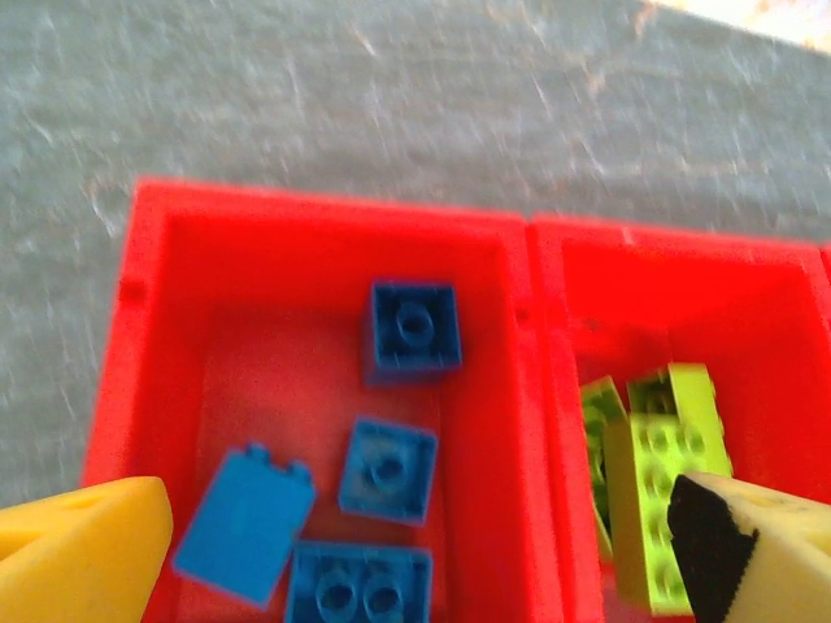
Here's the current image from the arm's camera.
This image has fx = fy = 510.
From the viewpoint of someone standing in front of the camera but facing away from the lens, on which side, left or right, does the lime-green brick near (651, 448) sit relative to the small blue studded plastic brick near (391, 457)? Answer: Right.
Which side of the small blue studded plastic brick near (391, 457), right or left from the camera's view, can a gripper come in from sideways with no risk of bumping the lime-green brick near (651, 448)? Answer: Left.
